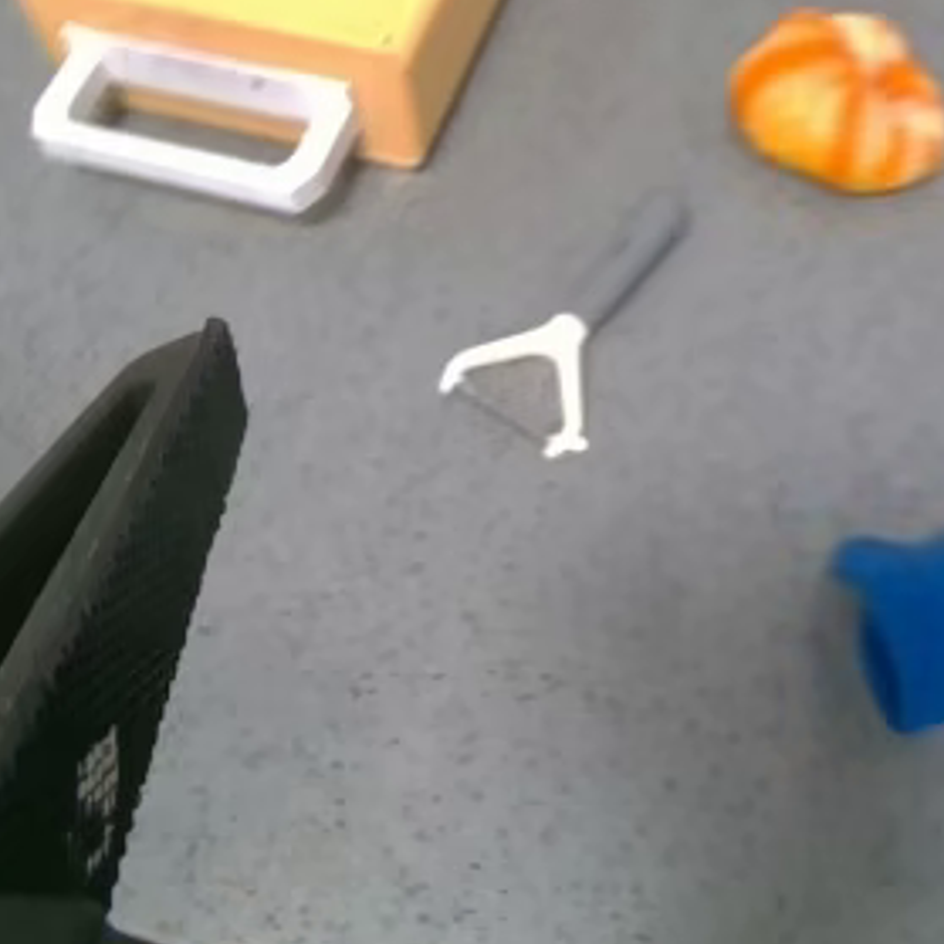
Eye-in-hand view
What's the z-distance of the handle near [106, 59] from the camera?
~0.527 m
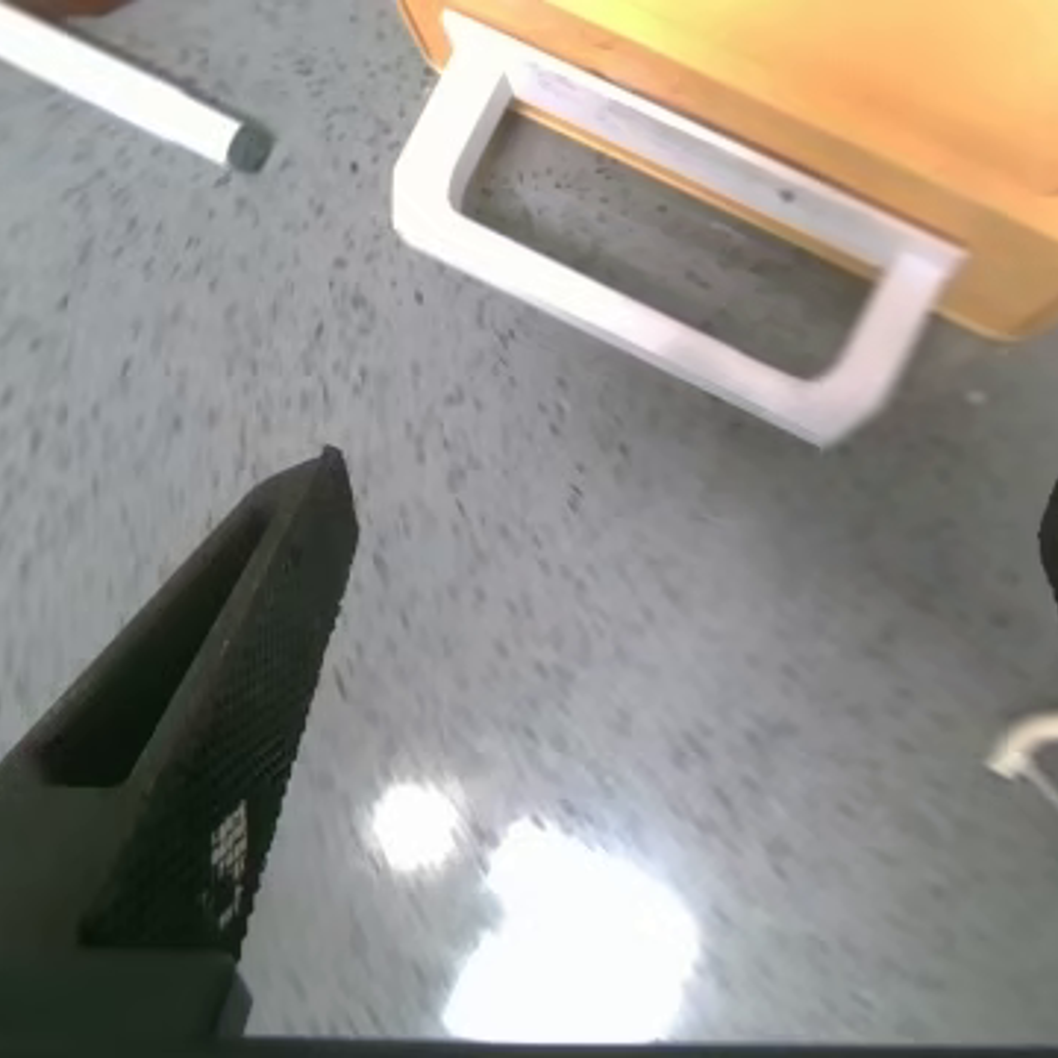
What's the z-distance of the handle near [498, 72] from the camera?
~0.256 m
